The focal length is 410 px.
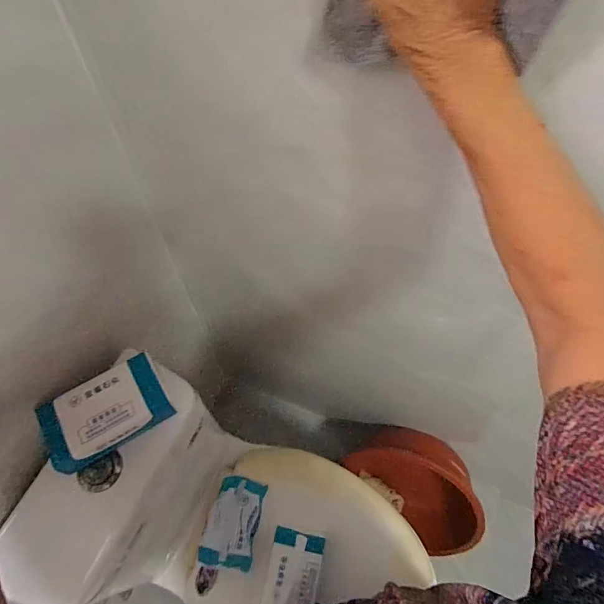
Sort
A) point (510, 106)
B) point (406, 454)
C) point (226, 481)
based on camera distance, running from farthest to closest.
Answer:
point (406, 454), point (226, 481), point (510, 106)

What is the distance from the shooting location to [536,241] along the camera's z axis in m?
0.262

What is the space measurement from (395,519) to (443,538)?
0.414 m

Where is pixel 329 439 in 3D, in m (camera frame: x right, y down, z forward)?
(0.084, 0.428, 1.286)

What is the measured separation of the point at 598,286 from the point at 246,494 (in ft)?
2.302

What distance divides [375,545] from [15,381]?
730mm

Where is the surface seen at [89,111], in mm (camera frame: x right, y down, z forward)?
(-250, -224, 488)

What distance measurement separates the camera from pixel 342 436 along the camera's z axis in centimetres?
128.0

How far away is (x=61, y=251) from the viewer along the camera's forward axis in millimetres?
536

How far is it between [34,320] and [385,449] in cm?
103.6

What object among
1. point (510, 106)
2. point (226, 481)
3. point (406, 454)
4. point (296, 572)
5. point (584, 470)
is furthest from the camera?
point (406, 454)

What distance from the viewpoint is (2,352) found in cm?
47.6

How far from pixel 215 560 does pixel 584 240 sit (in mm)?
752

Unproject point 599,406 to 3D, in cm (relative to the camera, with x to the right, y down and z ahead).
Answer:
(16.0, 5.6, 22.2)

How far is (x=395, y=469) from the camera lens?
48.88 inches

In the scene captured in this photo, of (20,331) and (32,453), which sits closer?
(20,331)

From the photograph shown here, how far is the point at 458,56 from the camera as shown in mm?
253

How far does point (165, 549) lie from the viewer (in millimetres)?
788

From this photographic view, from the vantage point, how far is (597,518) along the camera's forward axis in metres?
0.196

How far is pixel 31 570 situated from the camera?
23.54 inches

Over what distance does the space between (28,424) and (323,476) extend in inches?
23.54

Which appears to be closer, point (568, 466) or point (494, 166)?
point (568, 466)

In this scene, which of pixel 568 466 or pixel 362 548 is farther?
pixel 362 548
